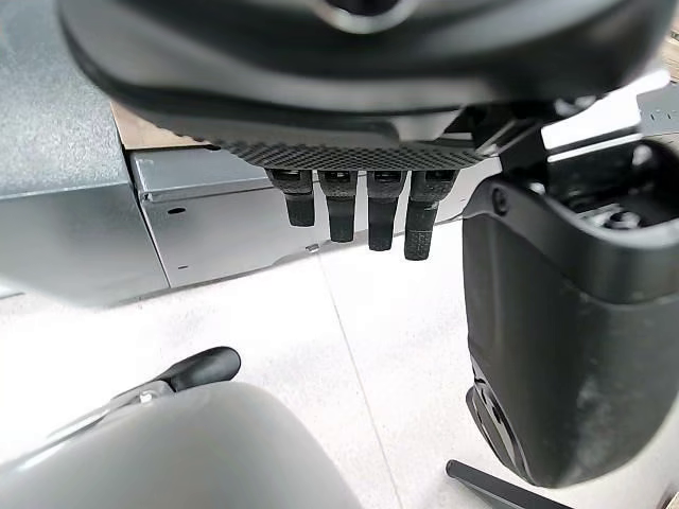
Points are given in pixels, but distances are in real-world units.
Prompt: How far apart, point to point, are the spot at pixel column 327, row 311 and the spot at pixel column 248, row 490? Tell me briefly.
Response: Approximately 47.5 cm.

Prompt: how far past the spot at pixel column 541, row 470 is the spot at pixel column 397, row 379, depth-wise
Answer in a sentence.
Response: I'd say 56.8 cm.

Prompt: Looking at this photo, would you say the spot at pixel column 248, row 490 is nearer to the camera than the spot at pixel column 418, row 308? Reply YES or NO.
Response: YES

